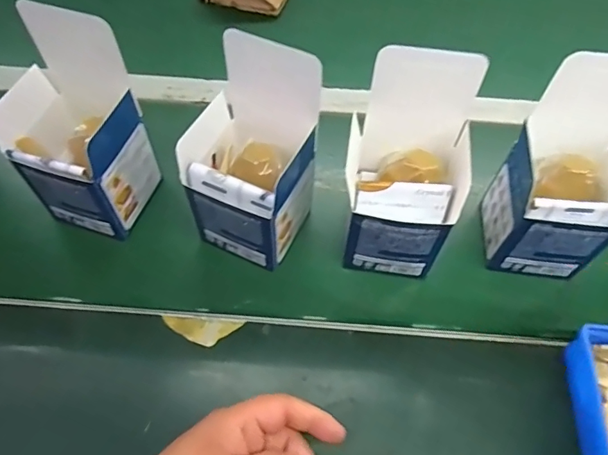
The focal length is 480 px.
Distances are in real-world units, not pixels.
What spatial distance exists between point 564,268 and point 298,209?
9.79 inches

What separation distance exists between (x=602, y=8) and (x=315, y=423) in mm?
777

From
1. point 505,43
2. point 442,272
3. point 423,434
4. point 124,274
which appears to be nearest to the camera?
point 423,434

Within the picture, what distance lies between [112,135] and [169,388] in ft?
0.71

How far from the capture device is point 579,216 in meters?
0.38

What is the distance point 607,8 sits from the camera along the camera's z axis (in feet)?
2.44

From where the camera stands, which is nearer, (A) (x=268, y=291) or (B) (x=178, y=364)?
(B) (x=178, y=364)

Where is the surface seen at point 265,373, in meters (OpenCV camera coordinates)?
(-0.032, 0.123, 0.403)

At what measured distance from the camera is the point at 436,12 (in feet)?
2.54

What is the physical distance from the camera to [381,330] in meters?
0.42

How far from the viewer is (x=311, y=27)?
74.6cm

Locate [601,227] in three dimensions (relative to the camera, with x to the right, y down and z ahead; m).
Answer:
(0.240, 0.000, 0.388)

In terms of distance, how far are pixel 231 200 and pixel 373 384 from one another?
0.630ft

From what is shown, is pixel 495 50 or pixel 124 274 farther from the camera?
pixel 495 50

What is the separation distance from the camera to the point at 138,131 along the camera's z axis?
0.44 meters

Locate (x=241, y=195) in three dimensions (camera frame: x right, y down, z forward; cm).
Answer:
(-5.0, -2.5, 37.8)

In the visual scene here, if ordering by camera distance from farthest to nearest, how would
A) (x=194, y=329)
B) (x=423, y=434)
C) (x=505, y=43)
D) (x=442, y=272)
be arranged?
(x=505, y=43) → (x=442, y=272) → (x=194, y=329) → (x=423, y=434)

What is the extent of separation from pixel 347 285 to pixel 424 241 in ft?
0.47

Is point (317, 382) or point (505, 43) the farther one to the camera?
point (505, 43)

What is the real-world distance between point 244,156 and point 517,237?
24.3cm

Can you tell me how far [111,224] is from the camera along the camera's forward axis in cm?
44.3

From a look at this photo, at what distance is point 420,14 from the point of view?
77.7 cm

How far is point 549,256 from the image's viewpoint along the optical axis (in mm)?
422
